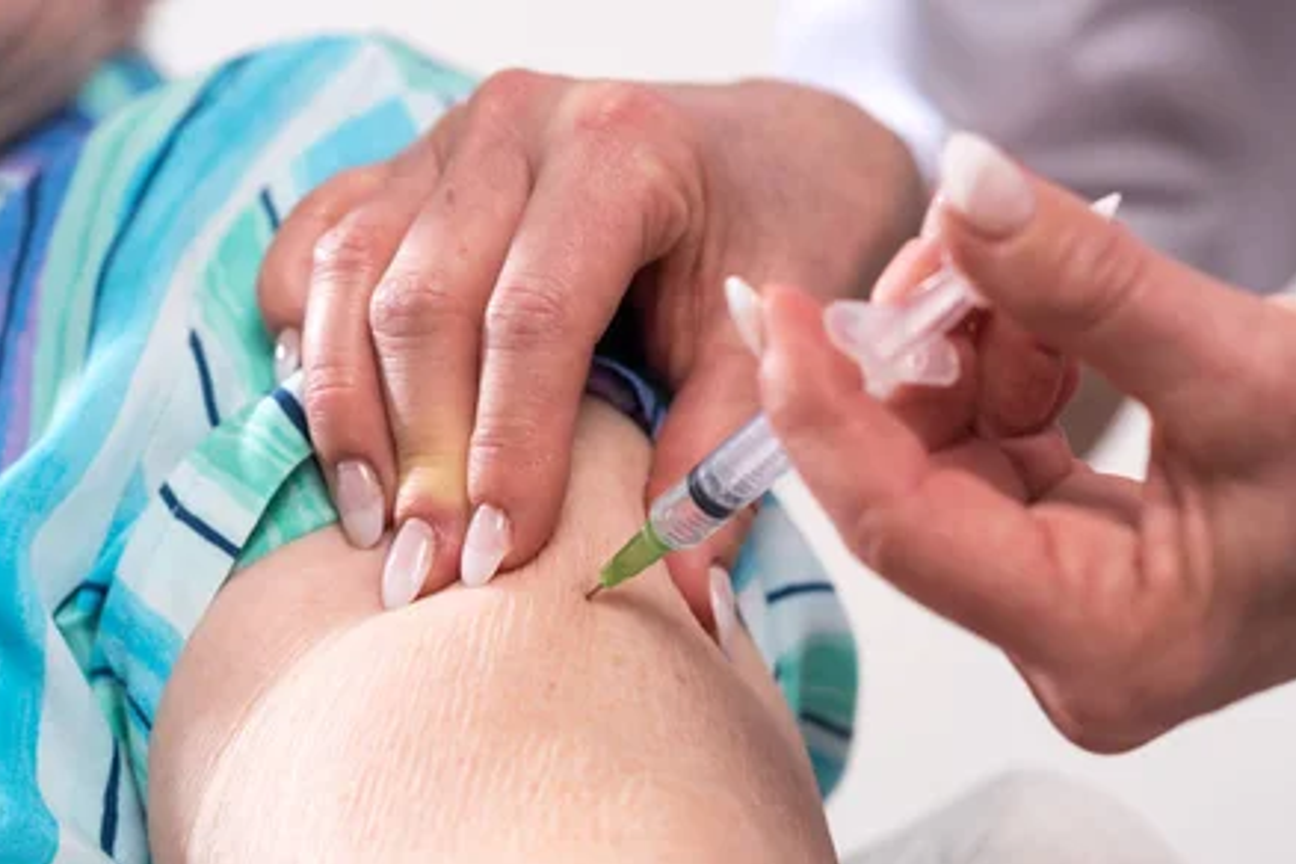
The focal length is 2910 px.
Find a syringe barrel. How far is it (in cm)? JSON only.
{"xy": [720, 486], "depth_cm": 54.6}
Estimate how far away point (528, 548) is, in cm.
58.4
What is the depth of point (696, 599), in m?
0.60
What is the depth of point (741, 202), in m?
0.67
